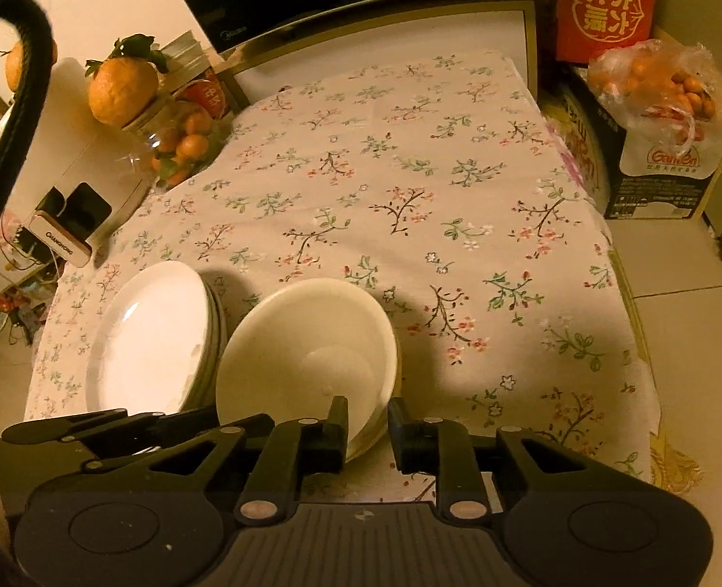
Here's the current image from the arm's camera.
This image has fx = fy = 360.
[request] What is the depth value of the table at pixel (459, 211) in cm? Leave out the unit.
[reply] 26.6
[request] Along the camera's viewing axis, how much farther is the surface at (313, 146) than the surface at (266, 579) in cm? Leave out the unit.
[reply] 33.1
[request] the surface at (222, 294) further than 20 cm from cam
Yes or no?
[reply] yes
